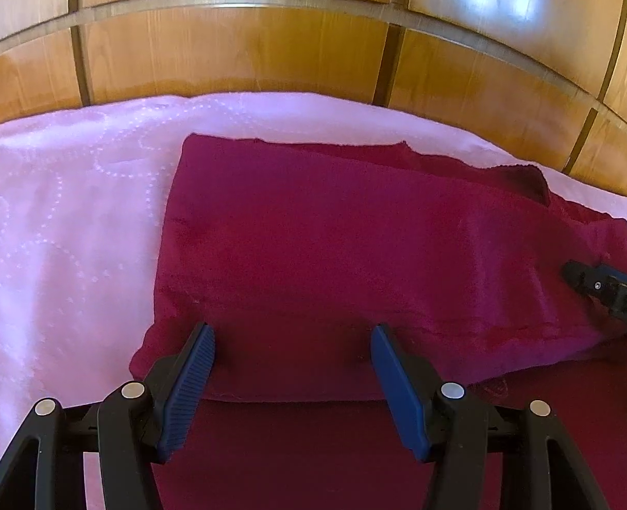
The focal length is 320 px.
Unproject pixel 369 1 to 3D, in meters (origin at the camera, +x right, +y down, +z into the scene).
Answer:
(0.072, -0.297, 0.283)

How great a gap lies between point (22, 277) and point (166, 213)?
4.83 inches

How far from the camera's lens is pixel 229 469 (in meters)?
0.101

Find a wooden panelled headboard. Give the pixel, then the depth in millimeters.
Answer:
(241,50), 325 millimeters

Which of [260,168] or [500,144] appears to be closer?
[260,168]

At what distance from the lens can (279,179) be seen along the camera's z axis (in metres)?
0.174

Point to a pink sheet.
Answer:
[10, 241]

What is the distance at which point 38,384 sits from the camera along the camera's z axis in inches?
4.25

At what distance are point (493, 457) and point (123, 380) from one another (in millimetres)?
182

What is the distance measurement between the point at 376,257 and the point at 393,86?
31.8 centimetres

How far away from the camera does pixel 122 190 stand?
0.213 m

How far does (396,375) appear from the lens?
0.292 feet

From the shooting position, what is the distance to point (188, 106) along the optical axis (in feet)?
1.040

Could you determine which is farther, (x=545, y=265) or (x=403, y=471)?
(x=545, y=265)

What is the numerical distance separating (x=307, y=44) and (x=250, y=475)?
1.339ft

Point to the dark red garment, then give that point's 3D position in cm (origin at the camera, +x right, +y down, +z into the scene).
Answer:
(345,241), at (1.5, -0.6, 15.1)

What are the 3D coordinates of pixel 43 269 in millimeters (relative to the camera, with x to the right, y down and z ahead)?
(-177, 11, 153)

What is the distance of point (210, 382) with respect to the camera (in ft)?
0.367

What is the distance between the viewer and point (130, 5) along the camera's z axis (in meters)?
0.253

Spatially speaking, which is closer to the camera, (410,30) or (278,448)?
(278,448)
